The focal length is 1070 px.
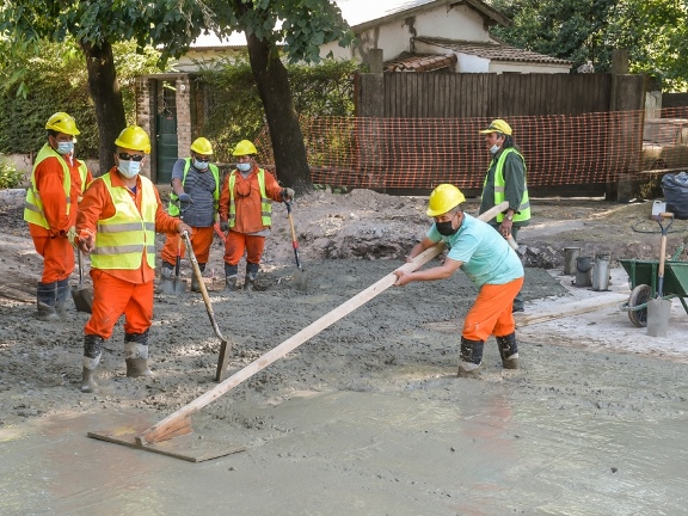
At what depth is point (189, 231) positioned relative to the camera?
23.6 ft

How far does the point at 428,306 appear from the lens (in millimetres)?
10008

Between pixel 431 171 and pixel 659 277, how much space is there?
31.9 ft

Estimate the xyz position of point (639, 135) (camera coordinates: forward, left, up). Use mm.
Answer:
(18098, -4981, 2063)

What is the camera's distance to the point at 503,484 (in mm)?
5309

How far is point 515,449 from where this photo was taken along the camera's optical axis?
5.88 m

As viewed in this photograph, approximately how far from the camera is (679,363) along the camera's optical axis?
7.88 metres

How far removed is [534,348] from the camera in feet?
27.5

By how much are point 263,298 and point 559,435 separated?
15.2 feet

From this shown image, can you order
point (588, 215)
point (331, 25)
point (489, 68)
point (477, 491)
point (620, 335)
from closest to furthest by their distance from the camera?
point (477, 491) → point (620, 335) → point (331, 25) → point (588, 215) → point (489, 68)

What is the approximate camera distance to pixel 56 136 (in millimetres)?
8532

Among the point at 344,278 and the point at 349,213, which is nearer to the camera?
the point at 344,278

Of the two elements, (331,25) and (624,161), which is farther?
(624,161)

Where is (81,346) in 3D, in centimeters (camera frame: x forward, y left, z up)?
(800, 196, -67)

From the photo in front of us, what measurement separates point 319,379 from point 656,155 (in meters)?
12.6

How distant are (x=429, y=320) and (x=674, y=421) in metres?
3.28

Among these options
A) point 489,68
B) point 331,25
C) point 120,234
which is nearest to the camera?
point 120,234

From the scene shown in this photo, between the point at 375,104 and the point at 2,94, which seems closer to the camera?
the point at 375,104

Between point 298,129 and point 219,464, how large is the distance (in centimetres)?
1106

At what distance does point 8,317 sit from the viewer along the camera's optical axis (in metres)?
9.03

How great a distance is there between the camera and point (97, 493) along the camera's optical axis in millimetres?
5098

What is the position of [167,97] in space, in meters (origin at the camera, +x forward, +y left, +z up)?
(23.21, 3.82, 3.49)

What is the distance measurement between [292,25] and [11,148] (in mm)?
13878
